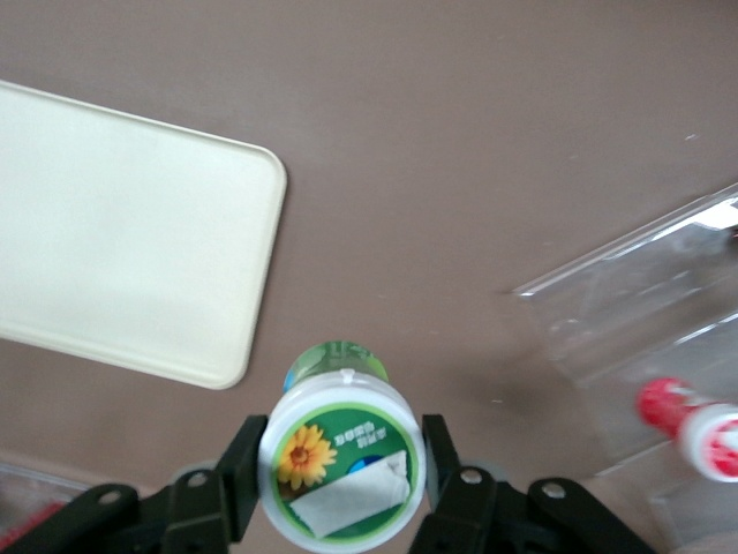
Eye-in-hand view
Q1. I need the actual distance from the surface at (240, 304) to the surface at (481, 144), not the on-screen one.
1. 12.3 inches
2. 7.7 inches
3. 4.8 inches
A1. 1

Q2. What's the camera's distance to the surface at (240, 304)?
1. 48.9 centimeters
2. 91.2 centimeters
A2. 1

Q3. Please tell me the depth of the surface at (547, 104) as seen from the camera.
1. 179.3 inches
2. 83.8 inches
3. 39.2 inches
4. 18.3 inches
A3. 4

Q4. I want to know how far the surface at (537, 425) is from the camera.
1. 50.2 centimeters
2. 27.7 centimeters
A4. 1

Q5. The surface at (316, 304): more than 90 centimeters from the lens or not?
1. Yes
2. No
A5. 2

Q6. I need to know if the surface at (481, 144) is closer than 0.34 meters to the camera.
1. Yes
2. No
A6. 2

